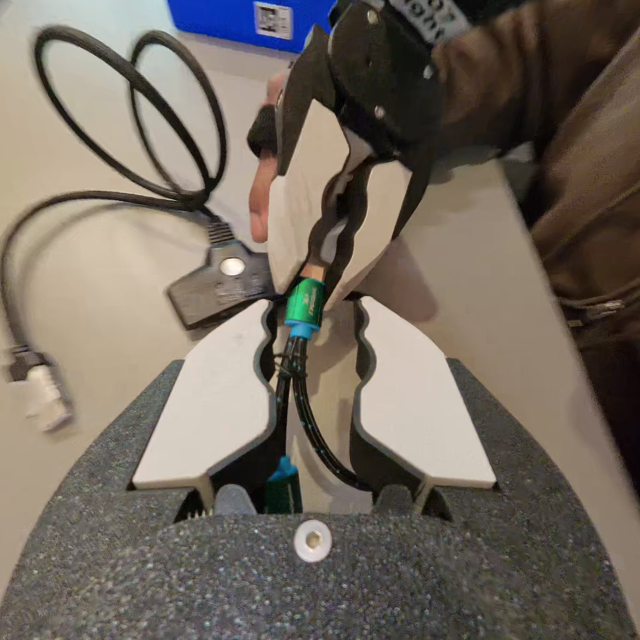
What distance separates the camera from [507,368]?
248 mm

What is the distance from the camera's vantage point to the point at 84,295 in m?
0.230

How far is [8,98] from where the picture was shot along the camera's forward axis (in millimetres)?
312

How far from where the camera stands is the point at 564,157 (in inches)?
11.39

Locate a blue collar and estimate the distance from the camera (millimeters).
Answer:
(301,330), 158 millimeters

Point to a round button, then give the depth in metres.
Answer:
(233, 266), 0.233 metres

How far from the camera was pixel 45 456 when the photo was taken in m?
0.182

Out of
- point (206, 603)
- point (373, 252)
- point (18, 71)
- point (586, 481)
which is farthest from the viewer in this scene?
point (18, 71)

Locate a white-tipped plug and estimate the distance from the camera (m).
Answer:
[41, 393], 0.186 m

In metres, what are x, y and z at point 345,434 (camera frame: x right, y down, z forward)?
(0.017, 0.077, 0.211)

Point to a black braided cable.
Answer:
(306,410)

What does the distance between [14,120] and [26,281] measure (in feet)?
0.620

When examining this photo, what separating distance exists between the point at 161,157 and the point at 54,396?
231 millimetres

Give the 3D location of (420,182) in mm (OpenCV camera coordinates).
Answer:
(59, -79, 186)

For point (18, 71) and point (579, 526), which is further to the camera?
point (18, 71)

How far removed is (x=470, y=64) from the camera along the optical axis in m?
0.293

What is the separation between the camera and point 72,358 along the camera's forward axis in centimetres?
20.9

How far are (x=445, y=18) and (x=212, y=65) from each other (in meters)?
0.331

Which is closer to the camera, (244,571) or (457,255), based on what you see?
(244,571)

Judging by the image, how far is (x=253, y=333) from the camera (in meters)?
0.103
